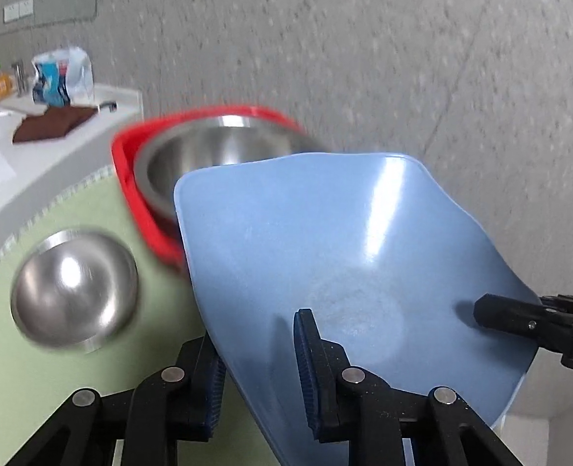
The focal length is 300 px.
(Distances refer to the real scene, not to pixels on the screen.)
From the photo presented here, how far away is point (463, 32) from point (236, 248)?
1.690ft

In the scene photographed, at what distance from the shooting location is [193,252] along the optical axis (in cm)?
15.1

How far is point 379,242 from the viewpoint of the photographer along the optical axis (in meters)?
0.217

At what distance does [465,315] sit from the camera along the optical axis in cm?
17.4

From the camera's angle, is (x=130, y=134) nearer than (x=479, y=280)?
No

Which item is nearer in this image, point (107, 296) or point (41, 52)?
point (107, 296)

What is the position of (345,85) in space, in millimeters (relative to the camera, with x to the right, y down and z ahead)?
(111, -268, 518)

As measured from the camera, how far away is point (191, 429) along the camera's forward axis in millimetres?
65

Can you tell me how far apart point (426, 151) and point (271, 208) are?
47.1cm

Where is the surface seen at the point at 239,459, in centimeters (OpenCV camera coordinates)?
(-3.4, 17.6, 19.4)

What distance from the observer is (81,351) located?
0.223 metres

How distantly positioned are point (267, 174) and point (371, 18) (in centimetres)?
42.0

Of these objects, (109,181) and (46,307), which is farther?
(109,181)

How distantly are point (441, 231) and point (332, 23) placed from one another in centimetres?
43.4

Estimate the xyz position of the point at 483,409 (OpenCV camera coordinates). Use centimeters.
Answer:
(10.6, 9.1, 12.0)

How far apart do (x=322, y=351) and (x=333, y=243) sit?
0.402 ft

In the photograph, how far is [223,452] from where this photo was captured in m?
0.195

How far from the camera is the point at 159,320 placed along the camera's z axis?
26.7 cm

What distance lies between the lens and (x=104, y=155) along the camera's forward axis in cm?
63.0

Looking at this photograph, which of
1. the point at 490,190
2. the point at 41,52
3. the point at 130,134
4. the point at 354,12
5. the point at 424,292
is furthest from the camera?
the point at 41,52

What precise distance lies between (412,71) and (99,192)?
0.530m

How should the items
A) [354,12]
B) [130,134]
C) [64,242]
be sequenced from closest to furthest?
[64,242] < [130,134] < [354,12]

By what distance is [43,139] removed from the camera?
52.7 centimetres
